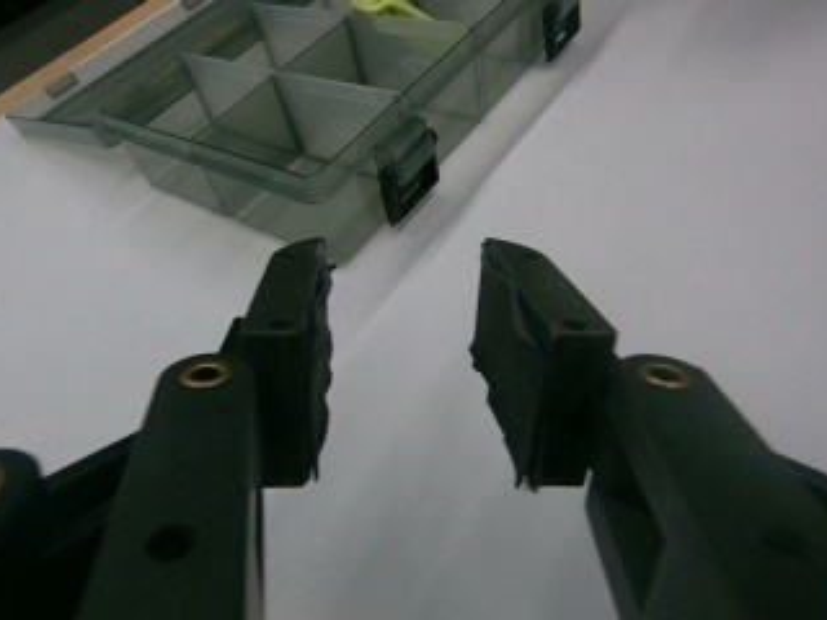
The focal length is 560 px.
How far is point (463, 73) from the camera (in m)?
0.21
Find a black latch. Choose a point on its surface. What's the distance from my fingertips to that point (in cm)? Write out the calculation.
Where the fingertips would meet: pixel (417, 342), depth ~ 11.2 cm
Black latch: pixel (407, 161), depth ~ 18.8 cm
Ahead = object depth - fingertip depth = 18.8 - 11.2 = 7.6 cm
Right of the fingertips ~ 0.4 cm
Down from the fingertips ~ -5.6 cm
Total distance = sqrt(ahead**2 + right**2 + down**2) = sqrt(7.6**2 + 0.4**2 + (-5.6)**2) = 9.4 cm
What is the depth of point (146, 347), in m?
0.20
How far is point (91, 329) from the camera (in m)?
0.21
